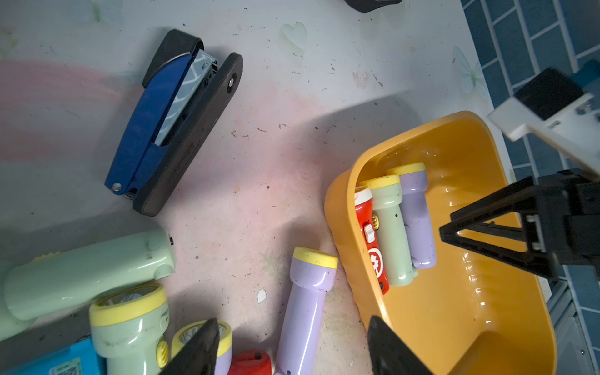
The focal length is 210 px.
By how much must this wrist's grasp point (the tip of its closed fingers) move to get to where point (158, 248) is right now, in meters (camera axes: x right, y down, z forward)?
(-0.101, -0.017, 0.063)

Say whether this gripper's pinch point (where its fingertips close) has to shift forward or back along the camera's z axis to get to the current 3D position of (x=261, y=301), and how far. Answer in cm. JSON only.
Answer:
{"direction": "forward", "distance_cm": 12.1}

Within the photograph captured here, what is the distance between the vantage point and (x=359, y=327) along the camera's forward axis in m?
0.256

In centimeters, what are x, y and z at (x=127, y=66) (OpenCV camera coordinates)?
(-15.0, -11.3, 19.0)

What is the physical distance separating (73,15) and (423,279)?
0.466m

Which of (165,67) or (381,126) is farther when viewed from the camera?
(381,126)

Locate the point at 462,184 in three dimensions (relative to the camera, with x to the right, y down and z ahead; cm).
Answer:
(25.0, -2.2, 30.9)

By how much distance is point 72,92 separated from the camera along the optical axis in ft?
0.570

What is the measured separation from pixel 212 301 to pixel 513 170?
2.163ft

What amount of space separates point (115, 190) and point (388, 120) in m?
0.323

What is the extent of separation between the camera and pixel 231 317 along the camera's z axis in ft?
0.670

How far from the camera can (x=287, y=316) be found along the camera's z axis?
0.201 metres

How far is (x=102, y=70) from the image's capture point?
183mm

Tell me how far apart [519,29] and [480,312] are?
1.600ft

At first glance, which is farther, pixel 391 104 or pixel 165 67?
pixel 391 104

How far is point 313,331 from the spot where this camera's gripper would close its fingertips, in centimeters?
12.0

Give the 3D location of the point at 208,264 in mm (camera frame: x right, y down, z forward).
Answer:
(-80, 57, 200)

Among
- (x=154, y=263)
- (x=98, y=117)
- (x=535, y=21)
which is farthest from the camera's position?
(x=535, y=21)

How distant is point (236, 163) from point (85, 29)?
16.1cm

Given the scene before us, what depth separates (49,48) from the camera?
171 millimetres

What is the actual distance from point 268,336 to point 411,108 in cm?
35.1

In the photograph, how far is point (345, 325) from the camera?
0.817 feet

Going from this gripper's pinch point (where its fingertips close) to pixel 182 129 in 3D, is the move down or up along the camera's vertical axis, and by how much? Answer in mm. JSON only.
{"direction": "up", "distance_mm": 104}

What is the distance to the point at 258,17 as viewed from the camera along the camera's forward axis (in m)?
0.240

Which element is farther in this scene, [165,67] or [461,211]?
[461,211]

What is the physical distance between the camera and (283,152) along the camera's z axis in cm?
23.8

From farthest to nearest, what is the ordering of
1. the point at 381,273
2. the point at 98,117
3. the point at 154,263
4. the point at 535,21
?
the point at 535,21
the point at 381,273
the point at 98,117
the point at 154,263
